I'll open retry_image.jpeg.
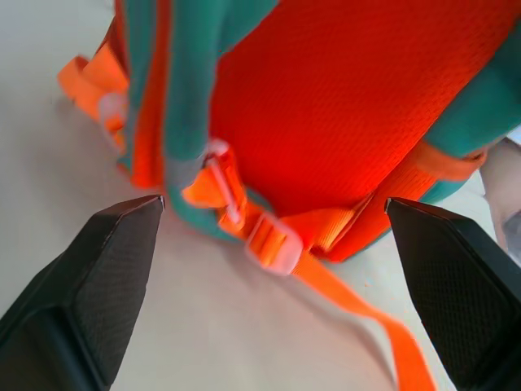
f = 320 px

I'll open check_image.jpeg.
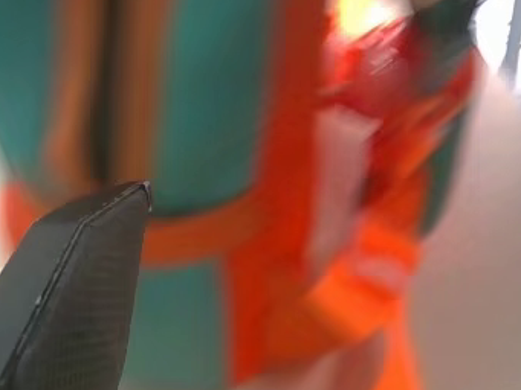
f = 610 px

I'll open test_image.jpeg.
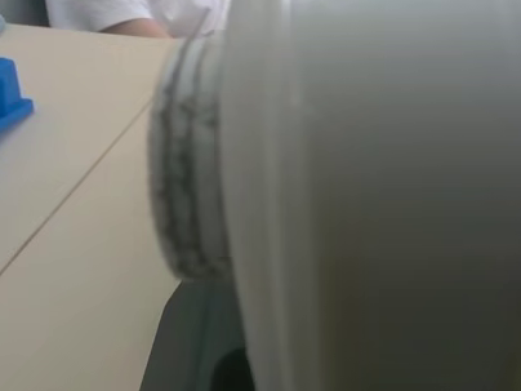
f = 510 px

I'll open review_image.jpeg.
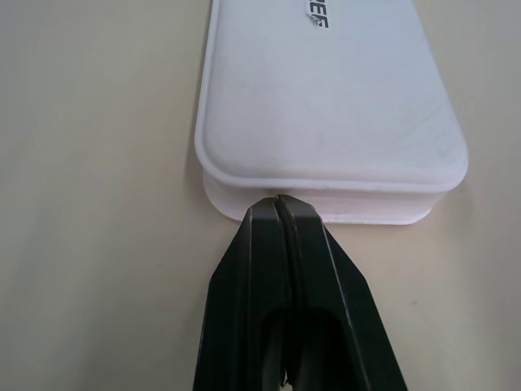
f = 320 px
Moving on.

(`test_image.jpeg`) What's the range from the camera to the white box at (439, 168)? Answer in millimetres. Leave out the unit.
60
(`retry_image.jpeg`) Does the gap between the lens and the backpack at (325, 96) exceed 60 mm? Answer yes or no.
Yes.
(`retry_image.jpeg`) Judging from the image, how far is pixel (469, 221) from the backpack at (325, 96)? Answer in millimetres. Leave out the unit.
70
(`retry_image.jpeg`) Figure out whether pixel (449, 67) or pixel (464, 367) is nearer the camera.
pixel (464, 367)
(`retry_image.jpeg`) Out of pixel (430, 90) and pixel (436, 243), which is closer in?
pixel (436, 243)
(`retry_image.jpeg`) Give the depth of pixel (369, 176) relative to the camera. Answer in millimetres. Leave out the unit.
136
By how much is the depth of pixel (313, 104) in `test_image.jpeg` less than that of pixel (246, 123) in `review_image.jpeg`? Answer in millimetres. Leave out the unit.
35
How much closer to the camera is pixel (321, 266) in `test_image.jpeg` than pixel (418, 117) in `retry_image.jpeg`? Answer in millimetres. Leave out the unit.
51
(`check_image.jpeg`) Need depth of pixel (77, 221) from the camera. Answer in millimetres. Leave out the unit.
78
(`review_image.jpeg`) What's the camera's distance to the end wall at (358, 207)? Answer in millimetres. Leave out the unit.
105
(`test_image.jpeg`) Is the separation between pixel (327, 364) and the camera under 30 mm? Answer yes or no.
No.
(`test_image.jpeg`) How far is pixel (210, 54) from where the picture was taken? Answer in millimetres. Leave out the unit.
76
